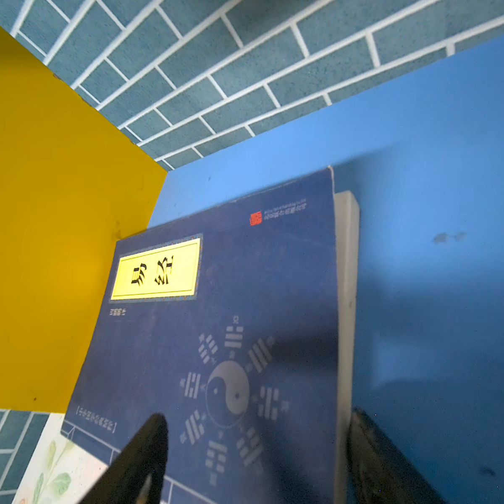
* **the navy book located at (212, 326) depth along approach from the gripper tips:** 4.7 cm
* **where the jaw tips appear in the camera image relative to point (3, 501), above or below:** Above
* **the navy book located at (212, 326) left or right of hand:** Left
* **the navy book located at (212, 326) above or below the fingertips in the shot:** Above
